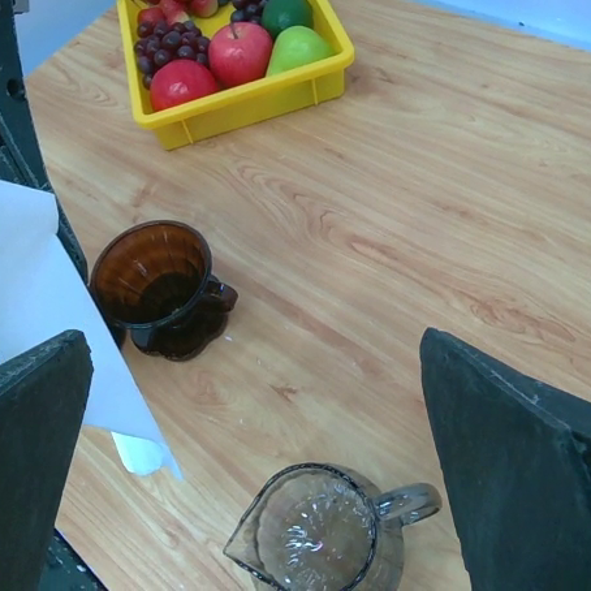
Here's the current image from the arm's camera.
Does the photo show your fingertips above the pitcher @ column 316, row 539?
Yes.
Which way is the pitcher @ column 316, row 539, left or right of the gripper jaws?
Right.
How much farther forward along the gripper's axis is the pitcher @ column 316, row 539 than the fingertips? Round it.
~1cm.
